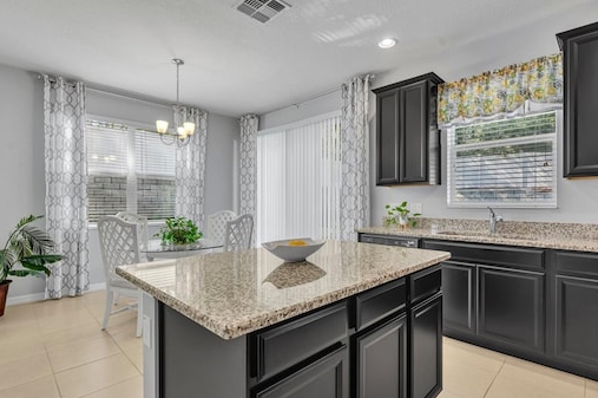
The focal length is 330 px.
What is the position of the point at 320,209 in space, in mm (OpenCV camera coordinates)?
(312, 160, 4863)

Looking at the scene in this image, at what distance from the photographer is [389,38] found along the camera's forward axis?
318 centimetres

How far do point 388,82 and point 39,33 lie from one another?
3.62m

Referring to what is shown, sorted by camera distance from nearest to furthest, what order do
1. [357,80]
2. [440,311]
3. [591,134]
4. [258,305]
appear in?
1. [258,305]
2. [440,311]
3. [591,134]
4. [357,80]

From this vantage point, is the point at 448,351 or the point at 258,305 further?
the point at 448,351

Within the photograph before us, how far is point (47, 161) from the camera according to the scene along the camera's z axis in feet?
13.2

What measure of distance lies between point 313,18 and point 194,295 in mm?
2596

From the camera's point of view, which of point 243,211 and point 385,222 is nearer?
point 385,222

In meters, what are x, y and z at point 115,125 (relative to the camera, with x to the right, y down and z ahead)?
(-2.66, -1.05, 4.75)

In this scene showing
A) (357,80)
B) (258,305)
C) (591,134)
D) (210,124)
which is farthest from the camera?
(210,124)

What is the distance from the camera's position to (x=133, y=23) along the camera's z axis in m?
2.90

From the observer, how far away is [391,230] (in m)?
3.29

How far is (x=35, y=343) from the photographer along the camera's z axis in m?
2.84

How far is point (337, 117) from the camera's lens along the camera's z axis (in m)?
4.63

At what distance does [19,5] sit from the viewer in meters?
2.64

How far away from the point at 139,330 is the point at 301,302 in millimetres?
2554

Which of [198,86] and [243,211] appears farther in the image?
[243,211]

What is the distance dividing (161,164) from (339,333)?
4.76 metres

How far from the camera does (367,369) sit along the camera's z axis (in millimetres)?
1351

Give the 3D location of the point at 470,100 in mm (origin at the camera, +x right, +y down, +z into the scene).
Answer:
(1652, -944, 3189)

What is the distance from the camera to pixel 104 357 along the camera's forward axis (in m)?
2.59

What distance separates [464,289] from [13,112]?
526 cm

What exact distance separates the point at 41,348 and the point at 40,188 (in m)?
2.22
